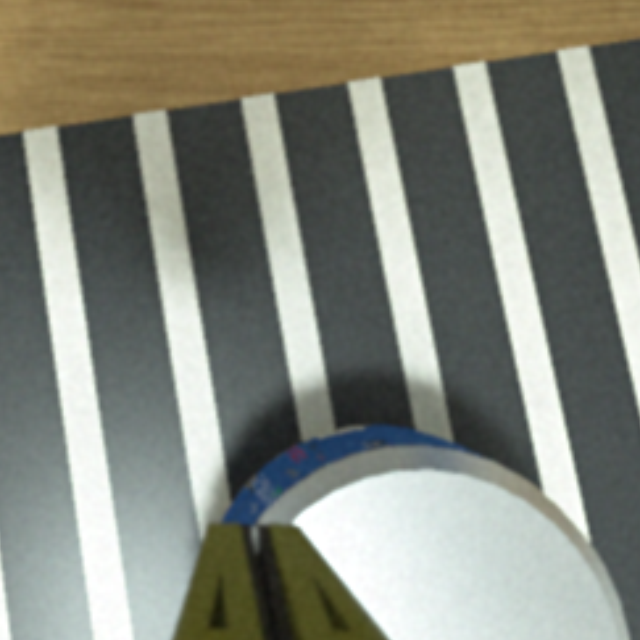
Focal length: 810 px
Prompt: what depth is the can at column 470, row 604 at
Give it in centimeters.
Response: 17.9cm

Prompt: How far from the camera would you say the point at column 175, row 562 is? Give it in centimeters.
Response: 20.0cm

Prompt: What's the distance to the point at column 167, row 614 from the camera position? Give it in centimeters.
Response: 20.0cm

